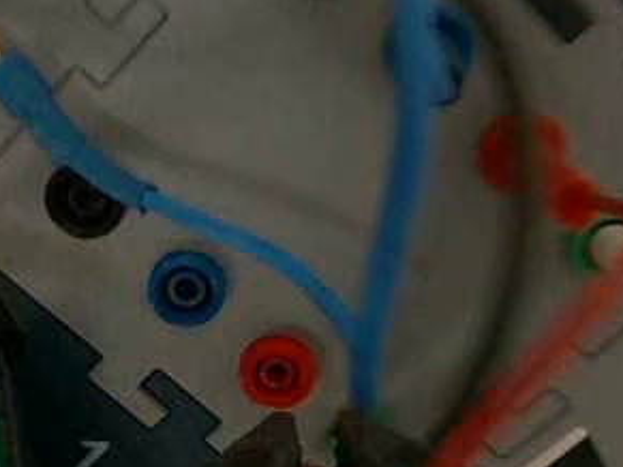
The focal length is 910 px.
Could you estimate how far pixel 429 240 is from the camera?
0.157m

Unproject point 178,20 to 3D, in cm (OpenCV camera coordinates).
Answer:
(-2.1, -3.3, 14.5)

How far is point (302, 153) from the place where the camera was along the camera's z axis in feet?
0.499

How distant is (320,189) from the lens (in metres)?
0.154

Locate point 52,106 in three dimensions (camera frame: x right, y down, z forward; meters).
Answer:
(-0.039, -0.019, 0.137)

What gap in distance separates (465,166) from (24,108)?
71mm

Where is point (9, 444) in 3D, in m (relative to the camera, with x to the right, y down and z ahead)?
(-0.051, 0.035, 0.148)

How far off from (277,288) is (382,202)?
0.024 m

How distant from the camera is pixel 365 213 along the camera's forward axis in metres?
0.156

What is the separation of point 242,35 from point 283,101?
1.2 centimetres

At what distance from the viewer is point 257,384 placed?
166 millimetres

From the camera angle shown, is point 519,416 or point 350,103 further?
point 519,416

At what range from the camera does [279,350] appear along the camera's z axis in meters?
0.162

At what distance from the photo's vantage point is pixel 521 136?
0.150m

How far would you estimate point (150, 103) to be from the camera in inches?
5.88

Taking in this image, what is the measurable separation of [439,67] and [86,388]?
3.36 inches

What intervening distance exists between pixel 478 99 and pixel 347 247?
3.2 cm

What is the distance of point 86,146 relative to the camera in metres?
0.134
